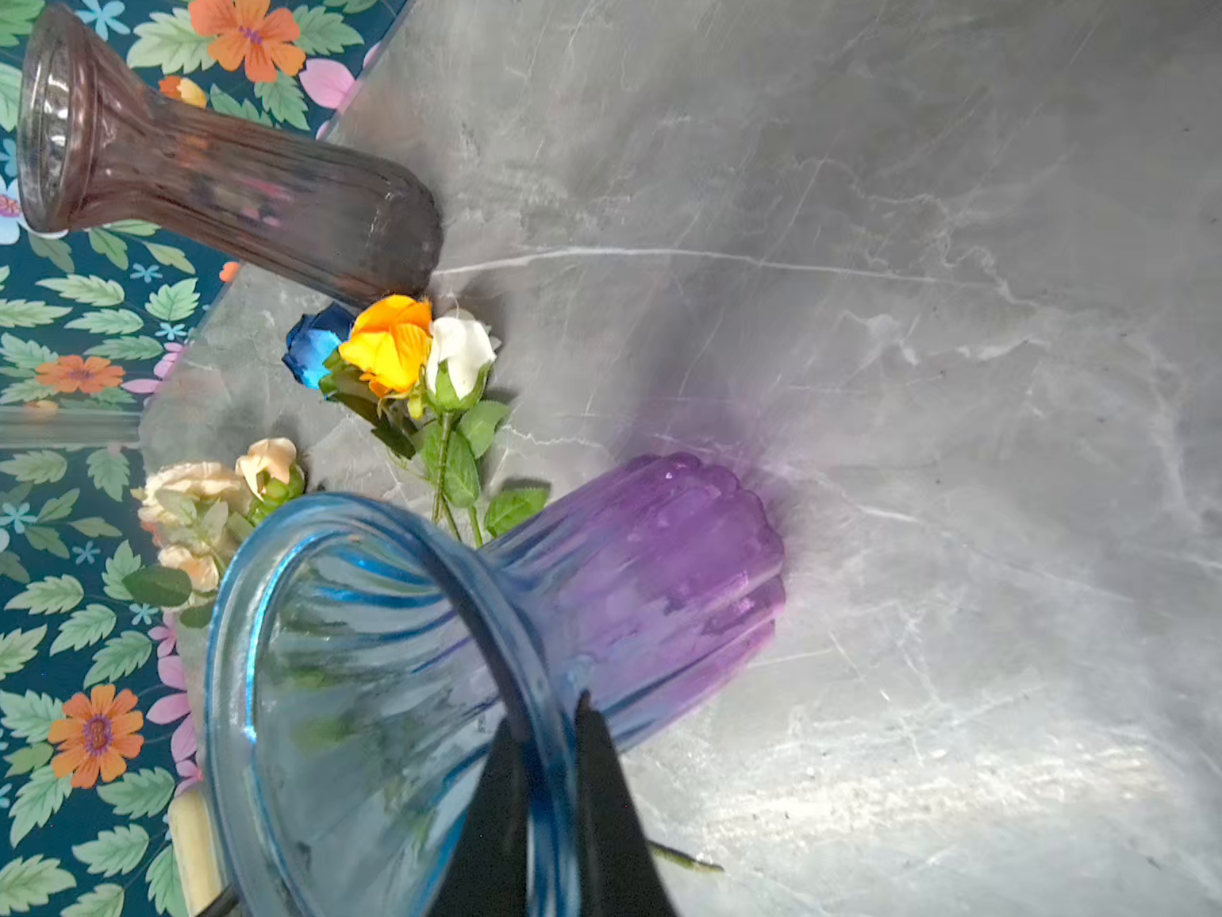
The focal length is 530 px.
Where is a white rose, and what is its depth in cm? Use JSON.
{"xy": [460, 338], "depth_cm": 34.0}
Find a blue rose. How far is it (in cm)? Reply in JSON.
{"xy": [317, 335], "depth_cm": 39.8}
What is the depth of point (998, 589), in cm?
21.7
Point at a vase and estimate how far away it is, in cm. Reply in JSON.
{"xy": [328, 216], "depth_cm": 33.2}
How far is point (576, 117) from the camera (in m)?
0.333
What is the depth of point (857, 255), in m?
0.246
